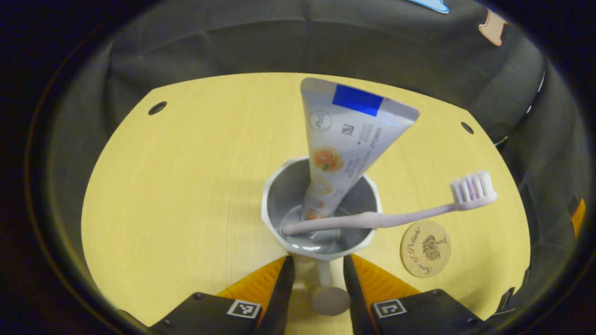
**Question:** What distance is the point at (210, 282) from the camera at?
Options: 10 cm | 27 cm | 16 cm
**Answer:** 16 cm

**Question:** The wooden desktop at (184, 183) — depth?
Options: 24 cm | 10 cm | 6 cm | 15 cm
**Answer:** 24 cm

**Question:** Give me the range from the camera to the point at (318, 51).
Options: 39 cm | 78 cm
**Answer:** 39 cm

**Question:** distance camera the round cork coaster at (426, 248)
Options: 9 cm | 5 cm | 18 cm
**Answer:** 18 cm

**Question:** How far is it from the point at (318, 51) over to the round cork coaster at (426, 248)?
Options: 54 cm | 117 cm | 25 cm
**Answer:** 54 cm

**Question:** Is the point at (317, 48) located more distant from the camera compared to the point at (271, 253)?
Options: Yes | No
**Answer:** Yes

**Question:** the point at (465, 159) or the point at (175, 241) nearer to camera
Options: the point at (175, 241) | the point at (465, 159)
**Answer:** the point at (175, 241)

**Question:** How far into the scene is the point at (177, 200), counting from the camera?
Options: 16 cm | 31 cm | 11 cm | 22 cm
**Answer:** 22 cm

